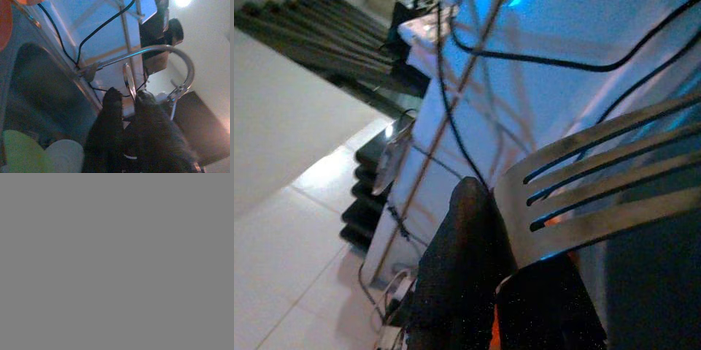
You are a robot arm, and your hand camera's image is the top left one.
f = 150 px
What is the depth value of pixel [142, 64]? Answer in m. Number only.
0.568

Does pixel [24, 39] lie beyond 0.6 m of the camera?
no

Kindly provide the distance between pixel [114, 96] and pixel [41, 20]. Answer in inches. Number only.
11.8

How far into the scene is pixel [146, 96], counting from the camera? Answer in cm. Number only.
8.6

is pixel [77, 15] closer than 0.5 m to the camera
yes

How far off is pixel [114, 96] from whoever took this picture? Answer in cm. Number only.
9.2

